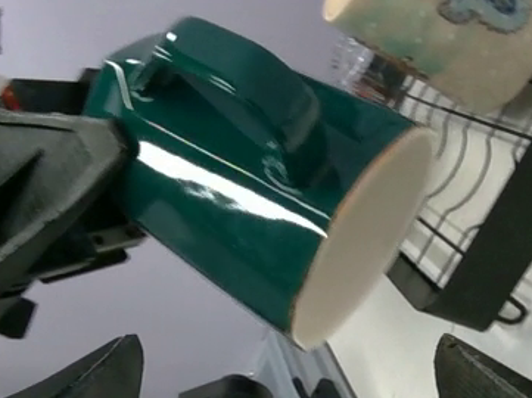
1. After exchanging the two side halves of this picture, would the right half contain the mug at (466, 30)?
no
2. With the camera held level facing north, which way from centre lies the mug, east or west?
east
